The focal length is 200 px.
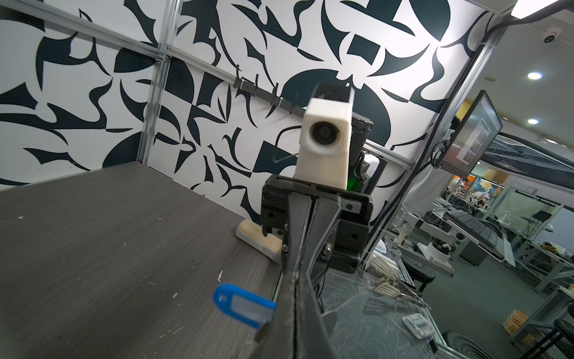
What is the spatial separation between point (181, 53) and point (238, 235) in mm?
667

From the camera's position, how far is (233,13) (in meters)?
0.719

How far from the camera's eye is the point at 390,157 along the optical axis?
0.721 metres

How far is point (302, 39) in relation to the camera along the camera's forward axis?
70.2 centimetres

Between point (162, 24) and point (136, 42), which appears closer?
point (136, 42)

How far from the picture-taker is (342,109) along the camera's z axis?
5.14 inches

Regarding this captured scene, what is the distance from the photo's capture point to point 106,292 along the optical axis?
0.399 metres

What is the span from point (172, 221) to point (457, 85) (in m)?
1.000

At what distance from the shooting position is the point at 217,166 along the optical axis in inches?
33.70

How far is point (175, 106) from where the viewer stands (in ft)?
2.717

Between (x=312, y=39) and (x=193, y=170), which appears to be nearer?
(x=312, y=39)

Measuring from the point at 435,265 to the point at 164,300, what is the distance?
1.287m

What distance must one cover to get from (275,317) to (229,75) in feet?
2.655

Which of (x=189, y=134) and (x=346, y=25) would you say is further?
(x=189, y=134)

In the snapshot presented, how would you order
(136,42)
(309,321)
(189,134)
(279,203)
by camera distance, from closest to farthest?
(309,321)
(279,203)
(136,42)
(189,134)

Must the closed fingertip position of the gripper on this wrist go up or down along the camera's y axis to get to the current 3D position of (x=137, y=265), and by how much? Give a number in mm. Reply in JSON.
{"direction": "down", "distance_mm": 153}

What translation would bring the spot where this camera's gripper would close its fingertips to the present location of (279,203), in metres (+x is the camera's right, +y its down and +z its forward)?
(-0.012, -0.025, 0.084)

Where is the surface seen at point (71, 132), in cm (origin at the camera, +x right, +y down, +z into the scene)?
(-67.3, -10.9, 60.6)

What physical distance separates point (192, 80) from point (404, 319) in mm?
1106

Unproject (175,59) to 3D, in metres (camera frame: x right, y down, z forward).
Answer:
(-0.465, -0.412, 0.785)

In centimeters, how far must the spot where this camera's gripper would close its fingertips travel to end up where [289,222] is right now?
5.5

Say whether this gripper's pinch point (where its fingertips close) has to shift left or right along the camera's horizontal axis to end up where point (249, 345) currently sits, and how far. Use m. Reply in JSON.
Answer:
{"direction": "left", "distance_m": 0.093}

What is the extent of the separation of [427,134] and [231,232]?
0.751 m

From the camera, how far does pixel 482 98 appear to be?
1.704ft

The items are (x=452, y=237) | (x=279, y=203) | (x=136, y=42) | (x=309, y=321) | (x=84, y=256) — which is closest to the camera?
(x=309, y=321)

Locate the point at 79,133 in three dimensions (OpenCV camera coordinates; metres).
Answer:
(-0.672, -0.110, 0.626)

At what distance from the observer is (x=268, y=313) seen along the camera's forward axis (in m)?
0.109
